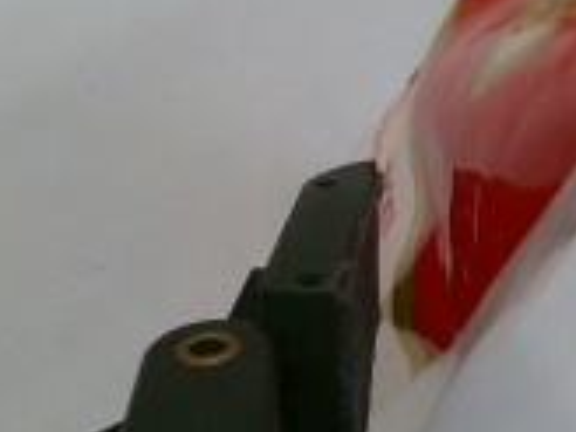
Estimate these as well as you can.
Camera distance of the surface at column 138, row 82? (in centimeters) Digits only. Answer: 27.8
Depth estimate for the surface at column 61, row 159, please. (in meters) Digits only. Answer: 0.261
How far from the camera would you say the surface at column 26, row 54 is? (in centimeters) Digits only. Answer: 27.8
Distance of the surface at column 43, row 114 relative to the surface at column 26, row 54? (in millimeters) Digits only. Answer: 25
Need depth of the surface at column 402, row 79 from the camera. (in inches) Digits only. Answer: 11.6
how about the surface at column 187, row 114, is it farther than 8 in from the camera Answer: yes
